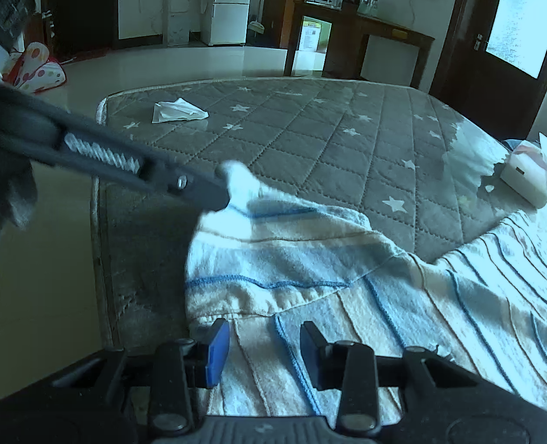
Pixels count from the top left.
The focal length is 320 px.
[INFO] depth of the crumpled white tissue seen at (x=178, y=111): 35.6cm
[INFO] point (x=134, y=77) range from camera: 251.0cm
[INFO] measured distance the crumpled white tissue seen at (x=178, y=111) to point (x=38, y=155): 29.8cm
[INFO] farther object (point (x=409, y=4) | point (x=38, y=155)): point (x=409, y=4)
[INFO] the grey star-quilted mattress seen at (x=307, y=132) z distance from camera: 37.5cm
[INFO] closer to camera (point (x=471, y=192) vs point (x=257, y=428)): point (x=257, y=428)
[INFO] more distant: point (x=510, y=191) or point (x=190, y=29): point (x=190, y=29)
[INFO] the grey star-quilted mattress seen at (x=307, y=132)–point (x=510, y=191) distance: 30.6cm
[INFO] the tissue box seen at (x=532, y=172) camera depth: 34.6cm
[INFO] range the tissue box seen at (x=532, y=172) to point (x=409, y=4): 250.1cm
